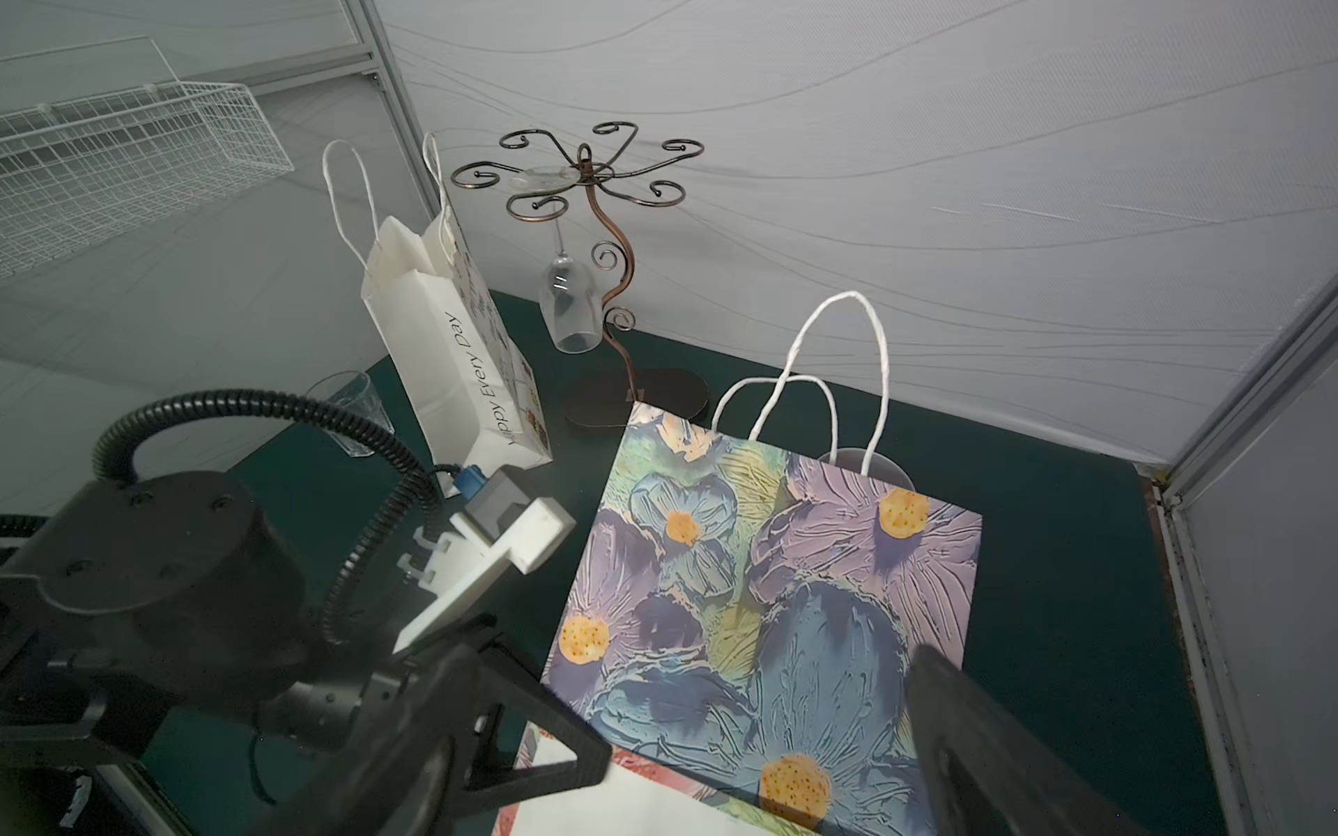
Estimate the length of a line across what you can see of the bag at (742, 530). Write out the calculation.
Real size ≈ 19.6 cm
Edge pixels: (607, 485), (968, 606)
Size in pixels = √((968 − 607)² + (606 − 485)²) = 381 px
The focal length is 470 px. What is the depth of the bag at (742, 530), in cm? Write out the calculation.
Depth = focal length × real size / size in pixels = 470 × 19.6 / 381 = 24.2 cm
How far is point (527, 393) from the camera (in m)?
0.676
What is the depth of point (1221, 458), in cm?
54.5
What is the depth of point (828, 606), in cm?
24.3
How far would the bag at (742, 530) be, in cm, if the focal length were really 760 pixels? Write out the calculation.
Depth = focal length × real size / size in pixels = 760 × 19.6 / 381 = 39.1 cm
